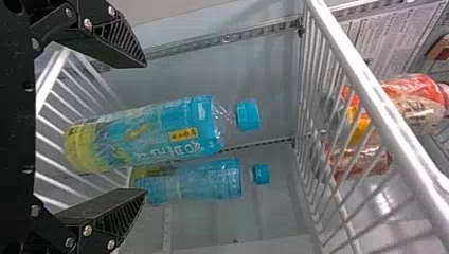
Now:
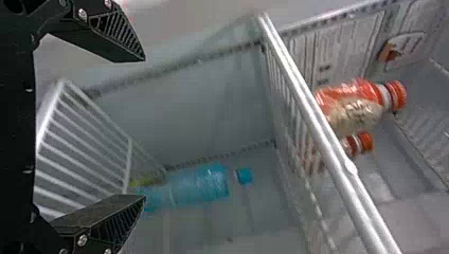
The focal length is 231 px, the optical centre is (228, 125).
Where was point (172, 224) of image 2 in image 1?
[174, 218]
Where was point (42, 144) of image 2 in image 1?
[40, 119]
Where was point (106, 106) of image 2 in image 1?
[115, 83]
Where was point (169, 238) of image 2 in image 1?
[170, 232]
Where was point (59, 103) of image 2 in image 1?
[63, 73]
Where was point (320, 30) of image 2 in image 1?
[369, 15]
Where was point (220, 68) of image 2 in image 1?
[247, 51]
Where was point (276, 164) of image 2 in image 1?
[292, 165]
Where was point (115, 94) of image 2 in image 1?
[126, 70]
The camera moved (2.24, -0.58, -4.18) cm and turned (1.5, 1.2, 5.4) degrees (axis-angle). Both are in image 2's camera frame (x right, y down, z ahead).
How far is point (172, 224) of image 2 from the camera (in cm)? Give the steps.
Match in image 1: (174, 218)
Lens distortion: small
Without the rotation = (174, 218) rotated by (-1.5, -1.2, -5.4) degrees = (178, 231)
Disparity in y = 231 - 224 = 7 px, too small to triangulate
Depth by eye: about 52.3 cm
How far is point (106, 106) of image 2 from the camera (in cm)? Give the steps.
Match in image 1: (115, 83)
Lens distortion: small
Without the rotation = (115, 83) rotated by (-1.5, -1.2, -5.4) degrees = (106, 100)
Disparity in y = 100 - 106 = -6 px, too small to triangulate
Depth by eye: about 37.5 cm
